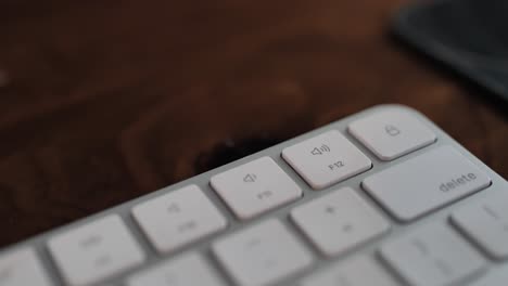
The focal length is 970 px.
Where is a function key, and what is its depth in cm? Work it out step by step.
Pixel: (178, 218)
Edges: (138, 223), (221, 215)
Span in the image = √((221 - 138)² + (223 - 215)²) = 83 px
Real span ≈ 1.8 cm
Distance from the camera = focal length · real span / span in the image = 970 · 1.8 / 83 = 21.0 cm
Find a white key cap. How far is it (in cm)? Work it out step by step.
Pixel: (426, 183)
Edges: (370, 194), (482, 171)
Span in the image = √((482 - 370)² + (194 - 171)²) = 114 px
Real span ≈ 2.5 cm
Distance from the camera = focal length · real span / span in the image = 970 · 2.5 / 114 = 21.3 cm
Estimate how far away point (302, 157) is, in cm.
22.2
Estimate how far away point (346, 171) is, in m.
0.22
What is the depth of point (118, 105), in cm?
26.7
